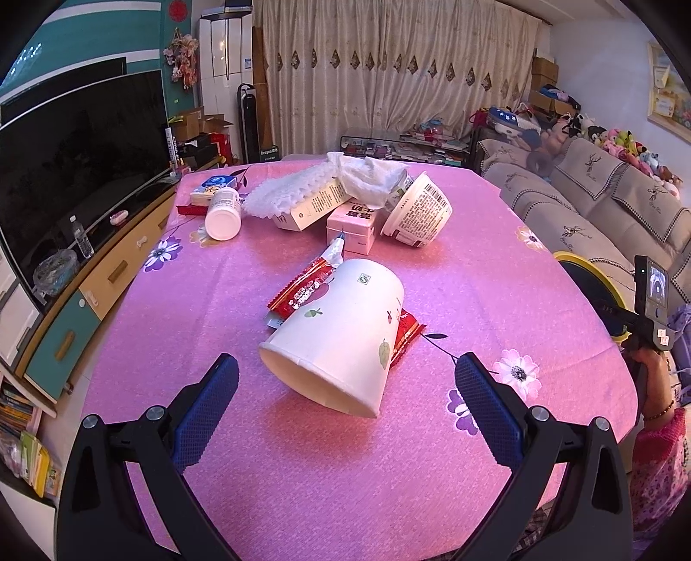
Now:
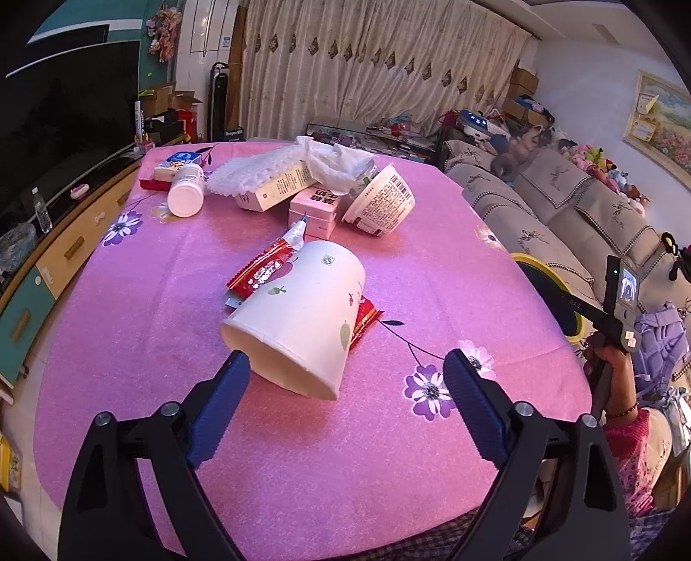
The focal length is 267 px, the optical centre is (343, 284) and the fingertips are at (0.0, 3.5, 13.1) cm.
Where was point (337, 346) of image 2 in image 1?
[376, 365]
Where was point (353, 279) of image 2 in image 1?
[391, 296]
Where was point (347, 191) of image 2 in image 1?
[382, 205]
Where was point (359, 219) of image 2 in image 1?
[398, 231]
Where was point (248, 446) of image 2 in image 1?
[289, 464]
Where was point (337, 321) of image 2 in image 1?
[375, 340]
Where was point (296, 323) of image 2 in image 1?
[331, 345]
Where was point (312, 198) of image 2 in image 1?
[348, 214]
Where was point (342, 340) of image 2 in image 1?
[381, 358]
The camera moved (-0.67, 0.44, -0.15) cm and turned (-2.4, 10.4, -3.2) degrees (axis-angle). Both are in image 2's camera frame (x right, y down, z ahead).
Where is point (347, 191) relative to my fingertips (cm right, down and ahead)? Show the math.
In image 1: (382, 205)
Lens distortion: small
Corrected for the turn = (382, 205) rotated by (2.4, -10.4, 3.2) degrees = (338, 195)
Parallax in x = 338 − 347 = -9 px, too small to triangulate
Depth by eye ≈ 27.0 cm
Right of the camera ≈ 0.4 cm
Down from the camera ≈ -9.9 cm
Offset = (right, down, depth) − fingertips = (0.4, -9.9, 27.0) − (0.0, 3.5, 13.1) = (0.4, -13.4, 13.9) cm
Would the fingertips close on that exact spot? no
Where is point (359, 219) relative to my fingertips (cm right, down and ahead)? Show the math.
In image 1: (398, 231)
Lens distortion: small
Corrected for the turn = (398, 231) rotated by (2.4, -10.4, 3.2) degrees = (352, 222)
Parallax in x = 352 − 359 = -7 px, too small to triangulate
Depth by eye ≈ 28.8 cm
Right of the camera ≈ 1.8 cm
Down from the camera ≈ -7.2 cm
Offset = (right, down, depth) − fingertips = (1.8, -7.2, 28.8) − (0.0, 3.5, 13.1) = (1.8, -10.7, 15.7) cm
Would the fingertips close on that exact spot? no
